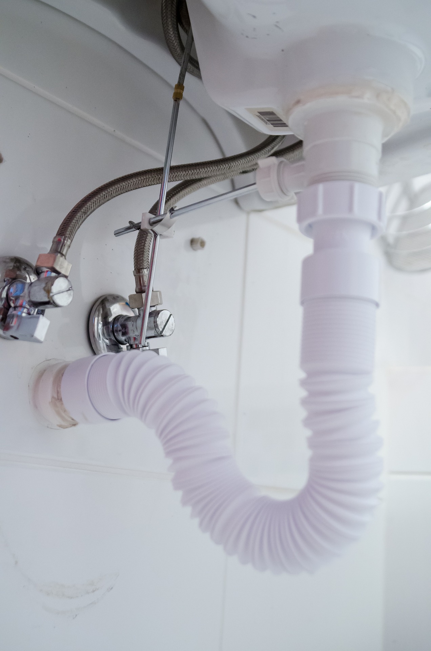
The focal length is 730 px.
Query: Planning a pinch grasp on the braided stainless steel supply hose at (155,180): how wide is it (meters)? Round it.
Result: 0.01 meters
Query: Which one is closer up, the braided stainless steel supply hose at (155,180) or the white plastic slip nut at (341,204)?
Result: the white plastic slip nut
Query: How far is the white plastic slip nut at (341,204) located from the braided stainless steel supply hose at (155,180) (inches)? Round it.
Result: 7 inches
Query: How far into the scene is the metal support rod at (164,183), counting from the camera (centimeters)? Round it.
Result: 54 centimeters
